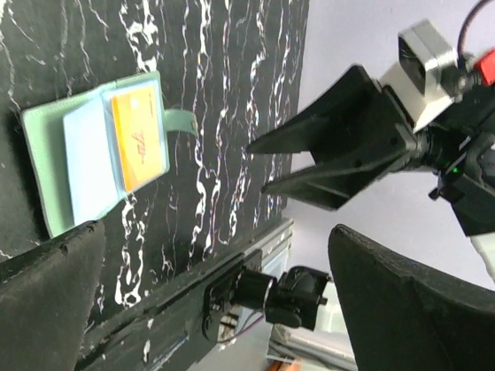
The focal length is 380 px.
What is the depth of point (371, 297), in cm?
10.7
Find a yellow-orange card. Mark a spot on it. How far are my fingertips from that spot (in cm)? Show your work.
Where the fingertips would meet: at (214, 230), depth ≈ 14.9 cm
Yellow-orange card: at (135, 103), depth ≈ 33.1 cm
Ahead = object depth - fingertip depth = 33.1 - 14.9 = 18.2 cm
Right of the fingertips ≈ -7.2 cm
Down from the fingertips ≈ -8.8 cm
Straight-line distance = √(ahead² + right² + down²) = √(18.2² + (-7.2)² + (-8.8)²) = 21.5 cm
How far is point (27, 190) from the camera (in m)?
0.27
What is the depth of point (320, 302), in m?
0.55
